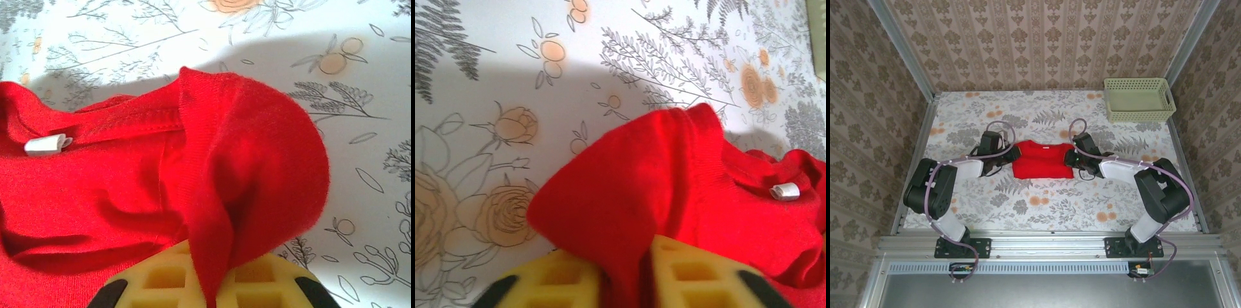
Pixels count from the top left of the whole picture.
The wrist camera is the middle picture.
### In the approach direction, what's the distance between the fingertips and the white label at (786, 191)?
Roughly 0.058 m

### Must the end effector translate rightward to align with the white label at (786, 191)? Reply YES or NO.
YES

